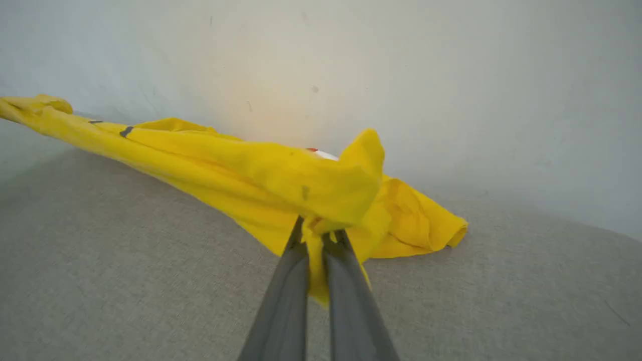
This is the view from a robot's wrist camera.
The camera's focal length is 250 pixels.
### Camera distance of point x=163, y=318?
17.5 centimetres.

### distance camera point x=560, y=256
23.0 centimetres.

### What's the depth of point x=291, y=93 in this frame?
37.1 centimetres.

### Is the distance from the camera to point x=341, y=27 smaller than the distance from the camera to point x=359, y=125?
Yes.

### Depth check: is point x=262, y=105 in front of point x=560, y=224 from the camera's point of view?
No.

